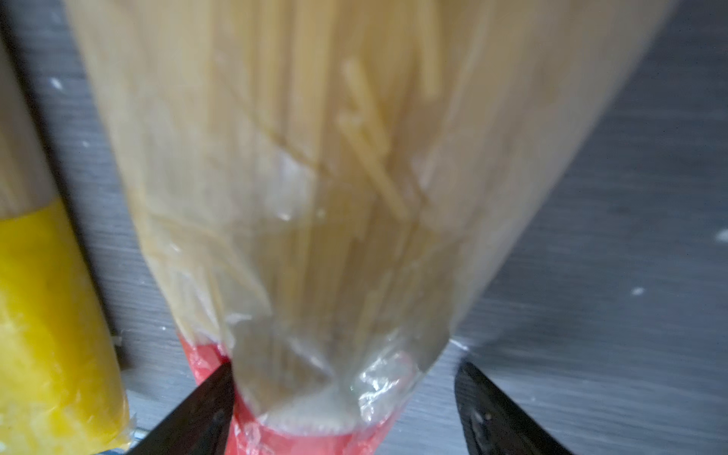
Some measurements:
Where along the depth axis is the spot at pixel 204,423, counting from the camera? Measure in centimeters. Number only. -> 7.2
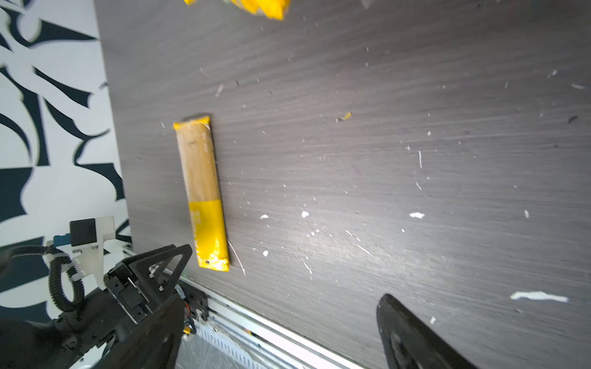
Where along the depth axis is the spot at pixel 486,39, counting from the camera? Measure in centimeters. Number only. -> 17.9
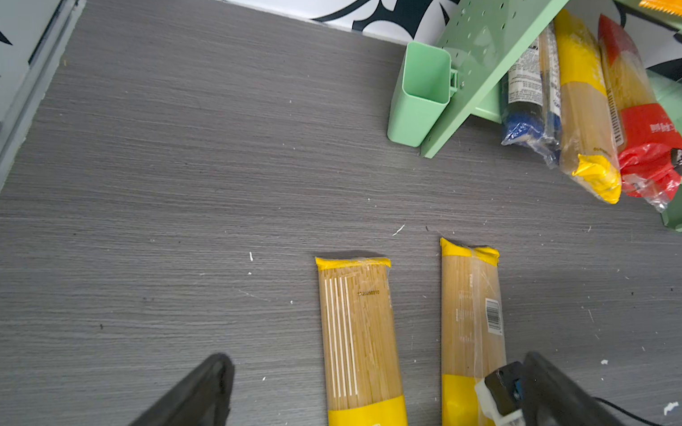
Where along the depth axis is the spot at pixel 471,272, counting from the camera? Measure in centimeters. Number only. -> 36.9
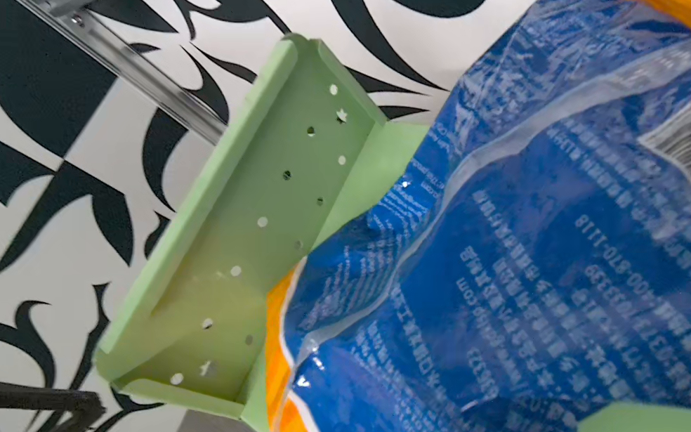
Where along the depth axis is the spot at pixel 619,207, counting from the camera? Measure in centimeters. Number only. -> 10.2
